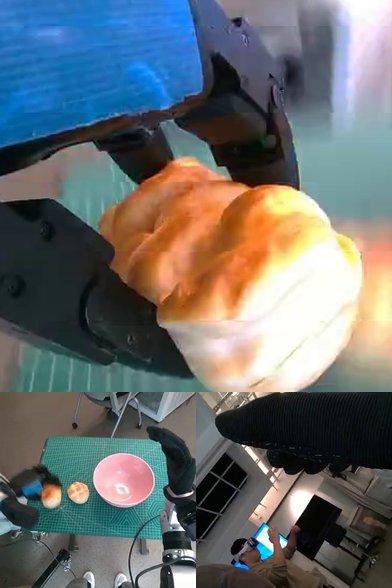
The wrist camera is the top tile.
If I'm looking through this camera, how far away is the surface at (351, 172) in centimetres? Just the number. -> 35.8
Range to the surface at (129, 382) in centimetres? Just the number. -> 20.8
What's the distance between the surface at (65, 370) and the surface at (351, 172) in centimetres? Just the number. -> 26.8
camera distance: the surface at (65, 370) less than the surface at (348, 173)? Return a boolean. -> True
depth from camera for the surface at (379, 152)
Report lengths in centimetres. Just the number. -> 38.3
Roughly how far is the surface at (379, 152) from the surface at (348, 173) in the actual scene in centimetres? Just the number. -> 5.1
